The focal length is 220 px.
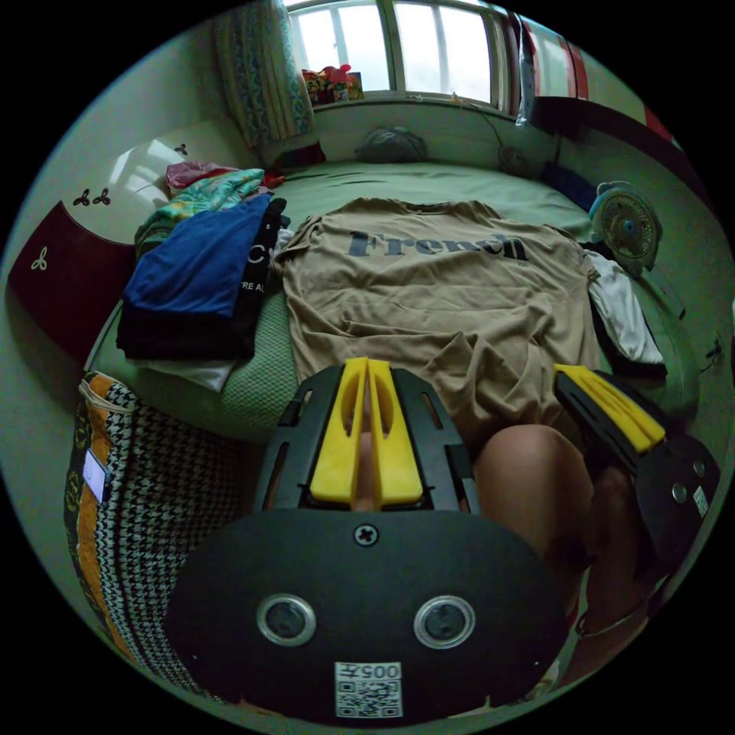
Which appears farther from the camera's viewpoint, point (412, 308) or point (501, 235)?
point (501, 235)

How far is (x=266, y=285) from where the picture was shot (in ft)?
1.652

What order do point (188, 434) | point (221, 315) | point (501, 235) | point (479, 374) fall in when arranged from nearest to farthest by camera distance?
point (479, 374), point (221, 315), point (501, 235), point (188, 434)

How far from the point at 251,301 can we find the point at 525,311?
0.627 meters

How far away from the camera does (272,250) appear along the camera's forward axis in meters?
0.487

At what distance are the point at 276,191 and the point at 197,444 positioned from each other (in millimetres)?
1613

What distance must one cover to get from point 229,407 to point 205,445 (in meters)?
0.465

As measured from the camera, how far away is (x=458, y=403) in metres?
0.326

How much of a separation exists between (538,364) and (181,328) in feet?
2.510

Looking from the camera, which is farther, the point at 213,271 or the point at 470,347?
the point at 213,271

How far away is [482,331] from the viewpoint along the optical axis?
392 mm

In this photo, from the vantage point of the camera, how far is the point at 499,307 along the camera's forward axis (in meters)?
0.439

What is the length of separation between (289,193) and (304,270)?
1.052 m

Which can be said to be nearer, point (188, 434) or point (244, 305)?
point (244, 305)

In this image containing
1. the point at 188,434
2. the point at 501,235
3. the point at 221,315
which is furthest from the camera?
the point at 188,434

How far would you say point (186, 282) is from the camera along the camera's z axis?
0.374 m

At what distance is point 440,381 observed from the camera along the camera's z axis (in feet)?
1.166

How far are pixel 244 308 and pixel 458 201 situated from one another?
2.636 feet

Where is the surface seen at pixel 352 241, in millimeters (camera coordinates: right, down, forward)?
(-53, -390, 561)

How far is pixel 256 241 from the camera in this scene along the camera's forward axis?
0.451 metres

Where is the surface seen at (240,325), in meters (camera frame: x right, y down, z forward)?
(-0.291, -0.111, 0.424)

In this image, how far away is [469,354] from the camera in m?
0.350

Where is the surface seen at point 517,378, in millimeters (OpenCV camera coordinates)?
(268, 7, 338)
